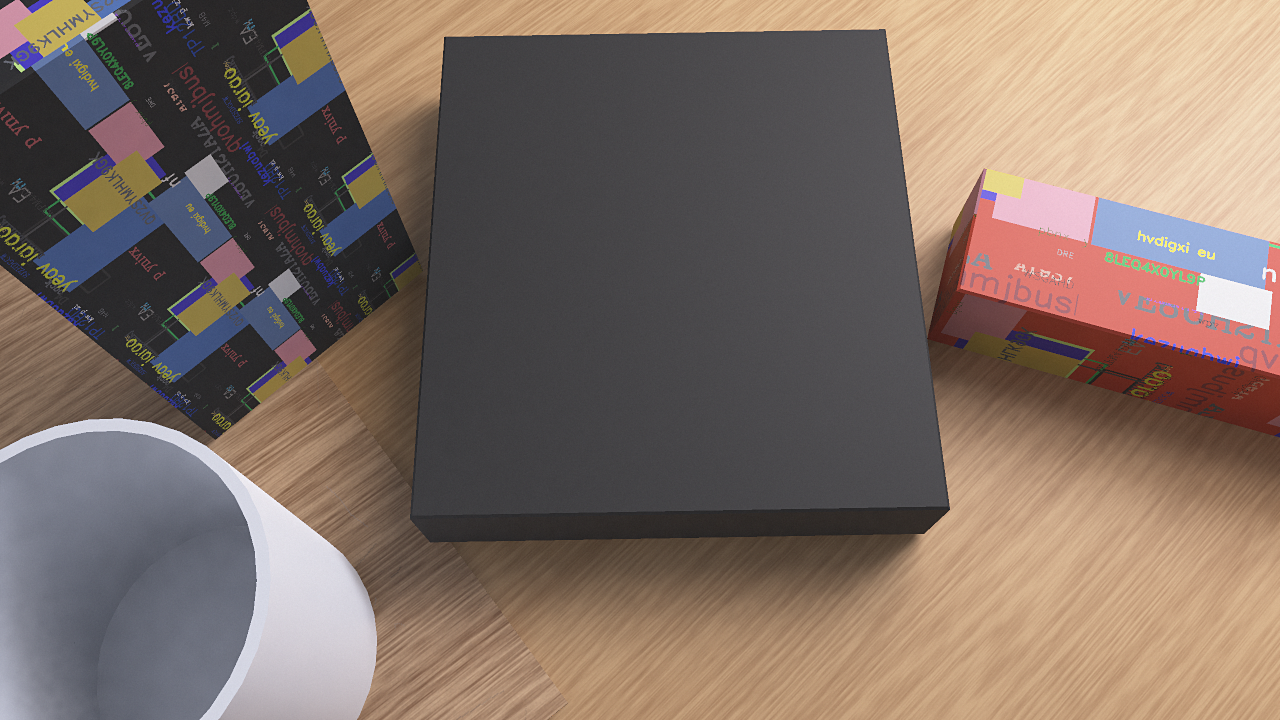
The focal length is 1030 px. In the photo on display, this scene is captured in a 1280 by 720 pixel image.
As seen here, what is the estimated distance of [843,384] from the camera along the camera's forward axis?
0.31m

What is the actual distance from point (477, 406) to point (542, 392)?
0.064ft

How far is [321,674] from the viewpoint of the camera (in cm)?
26.0

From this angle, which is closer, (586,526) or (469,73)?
(586,526)

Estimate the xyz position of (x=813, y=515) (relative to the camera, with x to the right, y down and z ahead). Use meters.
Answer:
(0.050, 0.045, 0.297)

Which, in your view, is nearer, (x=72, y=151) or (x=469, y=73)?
(x=72, y=151)

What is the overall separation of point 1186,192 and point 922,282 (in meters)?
0.10

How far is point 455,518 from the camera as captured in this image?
0.29m

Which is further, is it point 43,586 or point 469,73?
point 469,73

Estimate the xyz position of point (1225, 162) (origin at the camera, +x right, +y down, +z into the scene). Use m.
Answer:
(0.212, -0.072, 0.375)

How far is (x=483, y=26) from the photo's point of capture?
1.316ft

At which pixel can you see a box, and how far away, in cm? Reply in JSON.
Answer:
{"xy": [673, 293], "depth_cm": 32.0}

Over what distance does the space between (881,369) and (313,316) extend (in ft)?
0.58

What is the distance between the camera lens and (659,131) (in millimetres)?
343

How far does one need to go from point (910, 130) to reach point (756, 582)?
0.18 meters

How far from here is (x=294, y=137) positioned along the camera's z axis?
0.865ft

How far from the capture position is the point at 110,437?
24.0 centimetres

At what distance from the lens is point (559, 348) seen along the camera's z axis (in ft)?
1.03
